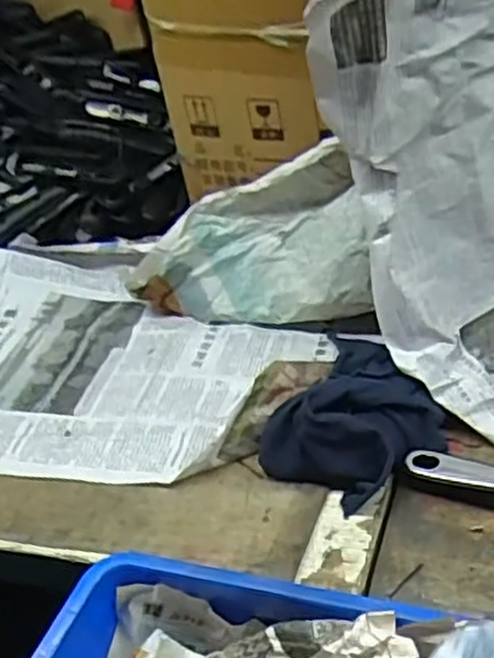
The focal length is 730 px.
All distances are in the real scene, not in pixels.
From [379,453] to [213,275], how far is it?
1.019 ft

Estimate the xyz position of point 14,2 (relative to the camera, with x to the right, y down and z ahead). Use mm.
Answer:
(-331, -460, 1332)

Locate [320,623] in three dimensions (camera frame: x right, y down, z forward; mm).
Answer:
(48, 202, 477)

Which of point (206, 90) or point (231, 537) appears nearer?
point (231, 537)

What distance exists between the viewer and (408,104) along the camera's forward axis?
1.993 feet

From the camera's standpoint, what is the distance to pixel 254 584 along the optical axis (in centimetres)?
51.2

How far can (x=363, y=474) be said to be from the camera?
595mm

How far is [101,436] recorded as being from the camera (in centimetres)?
71.8

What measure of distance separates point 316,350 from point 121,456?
0.225 m

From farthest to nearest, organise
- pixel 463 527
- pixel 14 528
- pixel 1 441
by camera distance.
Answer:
pixel 1 441 > pixel 14 528 > pixel 463 527

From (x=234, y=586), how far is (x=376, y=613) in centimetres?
11.2

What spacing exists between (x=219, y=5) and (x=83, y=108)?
338 millimetres

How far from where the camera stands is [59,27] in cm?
124.7

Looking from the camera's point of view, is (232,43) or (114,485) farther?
(232,43)

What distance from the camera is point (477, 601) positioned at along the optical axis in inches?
19.53

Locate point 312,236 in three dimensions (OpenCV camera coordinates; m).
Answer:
(0.068, -0.083, 0.762)

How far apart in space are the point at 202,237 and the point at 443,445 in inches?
13.53

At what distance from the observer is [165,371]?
2.549 ft

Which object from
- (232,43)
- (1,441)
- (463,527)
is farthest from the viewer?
(232,43)

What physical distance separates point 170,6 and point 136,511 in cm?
49.8

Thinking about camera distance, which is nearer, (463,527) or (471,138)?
(463,527)

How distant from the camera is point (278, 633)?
0.493 meters

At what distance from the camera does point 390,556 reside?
1.798 ft
